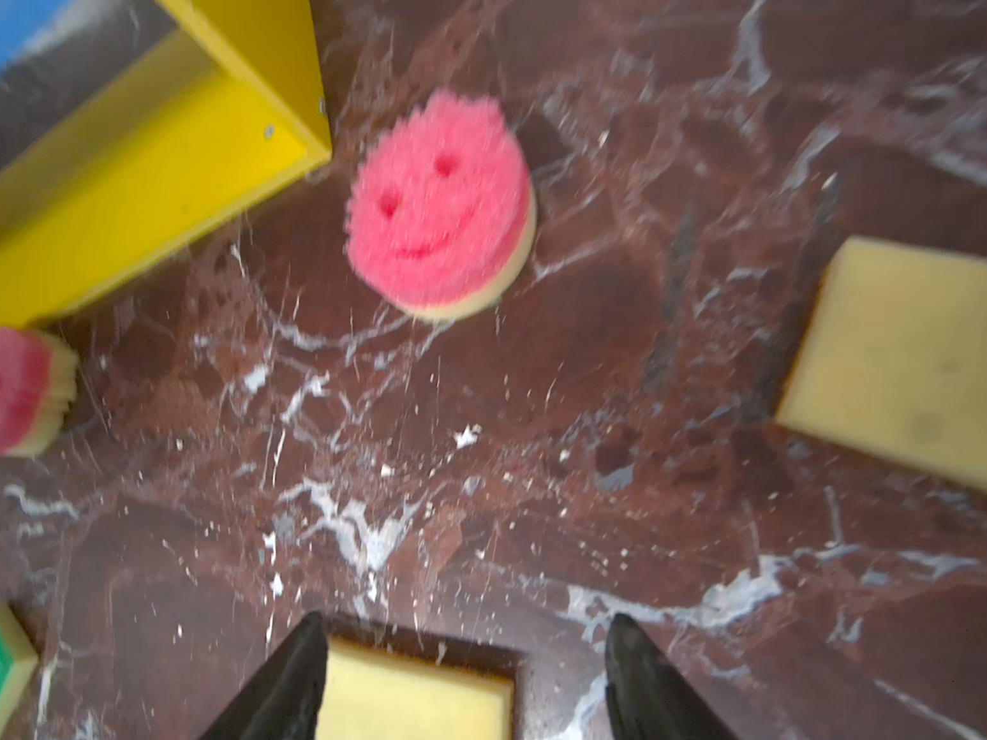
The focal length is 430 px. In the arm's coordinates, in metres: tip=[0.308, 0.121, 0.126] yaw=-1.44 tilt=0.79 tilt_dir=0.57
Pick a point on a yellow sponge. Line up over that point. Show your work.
Yellow sponge: at (414, 709)
Where the gripper would land: (556, 558)
Gap right in the picture ≈ -0.063 m
Gap up in the picture ≈ -0.060 m
Picture right, in the arm's axes = (cos(yaw), sin(yaw)) = (cos(-1.44), sin(-1.44)) = (0.130, -0.991)
Picture up, in the arm's axes = (-sin(yaw), cos(yaw)) = (0.991, 0.130)
Move = gap right × picture right + gap up × picture up = -0.063 × (0.130, -0.991) + (-0.060) × (0.991, 0.130) = (-0.068, 0.055) m
Target = tip + move = (0.308, 0.121) + (-0.068, 0.055) = (0.240, 0.176) m
Distance to move = √((-0.068)² + 0.055²) = 0.087 m
Lined up already (within 0.02 m)? 0.087 ≥ 0.02, so no
